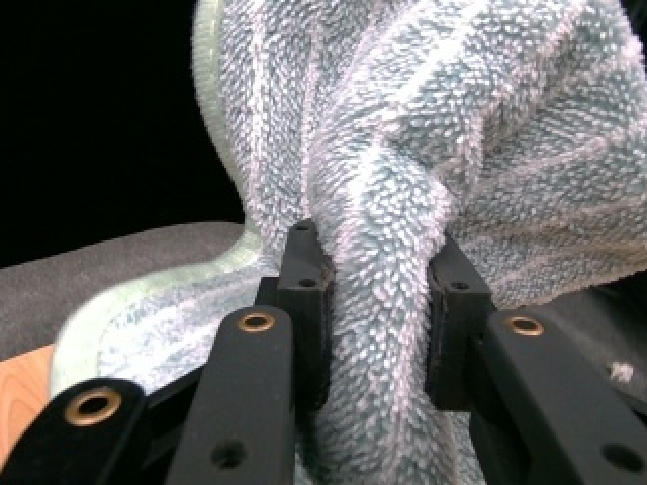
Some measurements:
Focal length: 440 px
Looking through the camera, the cloth at [468, 122] is about 8.3 centimeters away.
The distance between the lens and the surface at [63, 463] is 5.0 centimeters.
Seen from the camera, the surface at [31, 415] lies at a depth of 34.6 centimeters.
Between the cloth at [468, 122] and the surface at [375, 358], the distance is 4.7 centimeters.
The distance of the surface at [563, 128] from the surface at [366, 425] is about 7.2 centimeters.
